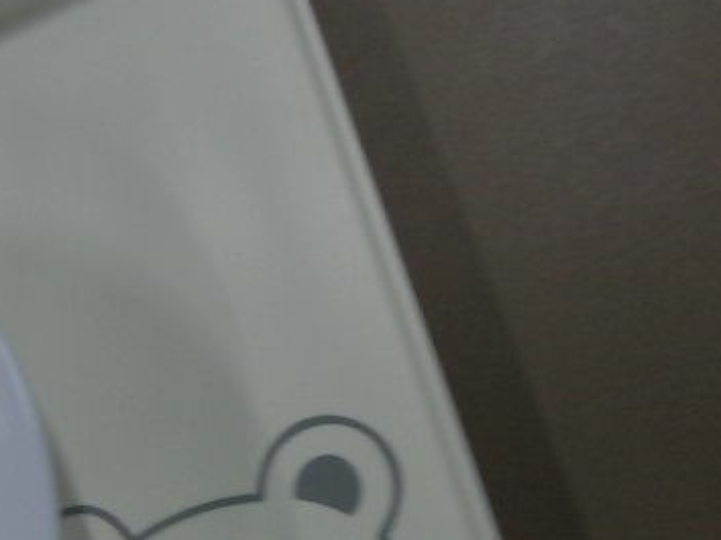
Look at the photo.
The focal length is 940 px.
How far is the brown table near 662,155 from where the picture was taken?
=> About 23.3 cm.
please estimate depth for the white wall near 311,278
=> I can't tell, because I don't see any white wall.
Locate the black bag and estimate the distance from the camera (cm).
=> I can't find the black bag in this picture.
